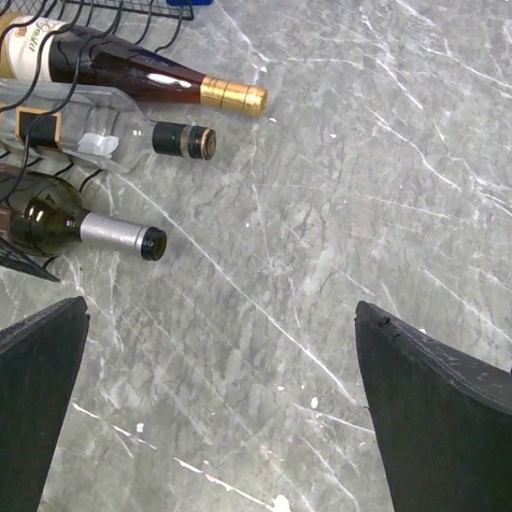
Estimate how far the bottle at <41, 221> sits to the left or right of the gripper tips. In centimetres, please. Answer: Left 16.3 cm
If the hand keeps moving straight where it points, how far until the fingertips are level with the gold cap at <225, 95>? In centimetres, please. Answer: Roughly 33.3 cm
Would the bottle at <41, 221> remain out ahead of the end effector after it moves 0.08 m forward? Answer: Yes
